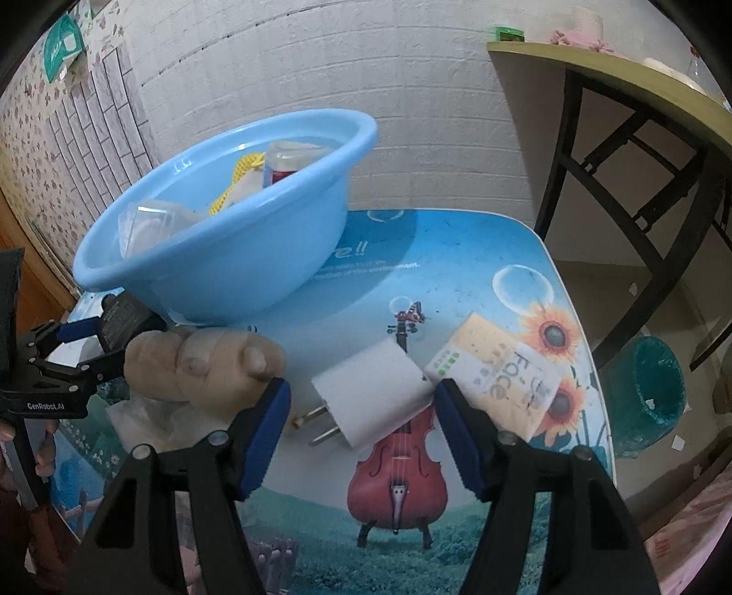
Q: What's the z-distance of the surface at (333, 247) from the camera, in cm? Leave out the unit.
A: 19.6
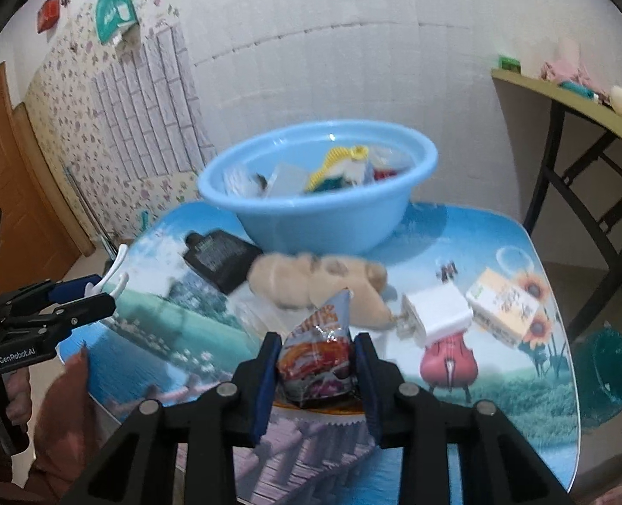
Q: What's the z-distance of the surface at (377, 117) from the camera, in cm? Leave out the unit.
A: 66.1
